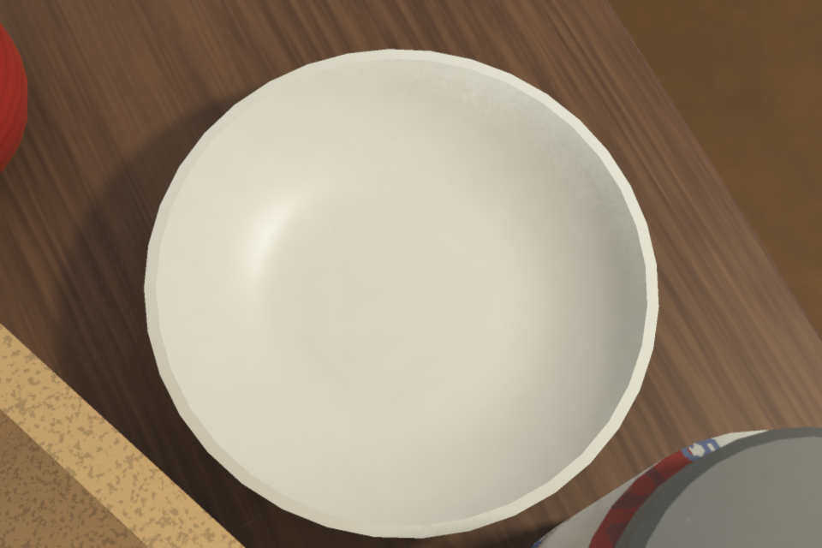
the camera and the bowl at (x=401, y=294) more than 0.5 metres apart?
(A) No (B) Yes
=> (A)
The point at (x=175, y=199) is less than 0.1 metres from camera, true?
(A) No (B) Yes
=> (A)
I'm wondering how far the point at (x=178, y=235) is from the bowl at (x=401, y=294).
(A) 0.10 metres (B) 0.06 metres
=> (B)
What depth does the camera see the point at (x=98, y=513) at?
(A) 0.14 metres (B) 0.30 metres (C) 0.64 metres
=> (B)
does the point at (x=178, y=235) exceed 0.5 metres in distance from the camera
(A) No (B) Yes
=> (A)
